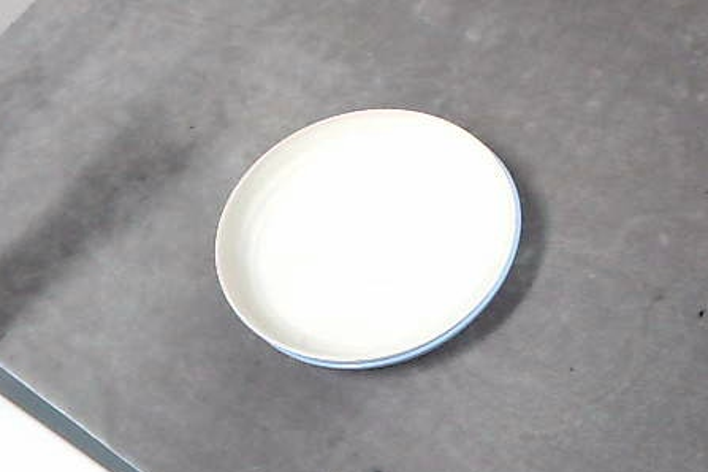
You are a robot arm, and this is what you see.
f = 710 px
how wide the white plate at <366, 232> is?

197 millimetres

